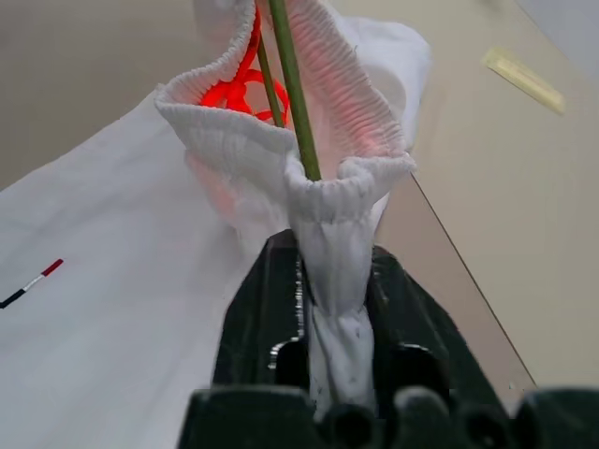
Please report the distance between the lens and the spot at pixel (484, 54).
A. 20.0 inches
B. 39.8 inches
A
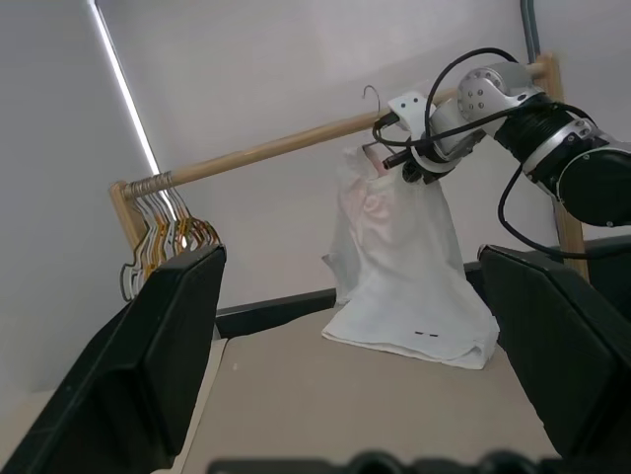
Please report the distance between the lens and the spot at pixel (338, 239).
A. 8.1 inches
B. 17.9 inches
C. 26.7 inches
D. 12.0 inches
C
